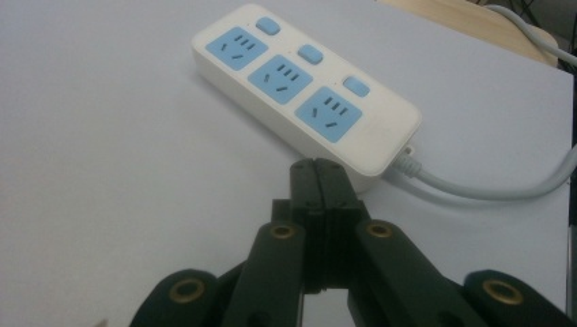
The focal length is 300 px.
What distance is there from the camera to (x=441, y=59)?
271 millimetres

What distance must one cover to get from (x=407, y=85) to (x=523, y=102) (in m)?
0.102

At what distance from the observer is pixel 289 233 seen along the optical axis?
2.92 inches

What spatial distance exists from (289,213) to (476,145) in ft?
0.680

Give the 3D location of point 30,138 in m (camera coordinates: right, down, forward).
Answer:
(-0.176, -0.017, 0.200)

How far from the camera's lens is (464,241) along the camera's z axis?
193 mm

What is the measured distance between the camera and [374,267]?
0.062 m

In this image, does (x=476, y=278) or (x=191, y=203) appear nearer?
(x=476, y=278)

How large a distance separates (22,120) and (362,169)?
0.771 ft

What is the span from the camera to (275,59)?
211mm

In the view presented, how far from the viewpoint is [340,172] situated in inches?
4.44

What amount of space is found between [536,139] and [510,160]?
3.5 centimetres

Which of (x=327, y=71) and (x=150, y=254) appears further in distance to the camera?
(x=327, y=71)

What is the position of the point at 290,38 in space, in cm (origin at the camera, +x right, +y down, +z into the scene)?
(0.2, -9.4, 22.3)

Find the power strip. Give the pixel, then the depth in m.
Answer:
(302, 85), 0.203 m

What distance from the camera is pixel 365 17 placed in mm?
288

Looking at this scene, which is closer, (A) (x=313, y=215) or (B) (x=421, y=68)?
(A) (x=313, y=215)

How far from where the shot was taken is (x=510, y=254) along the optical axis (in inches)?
7.56
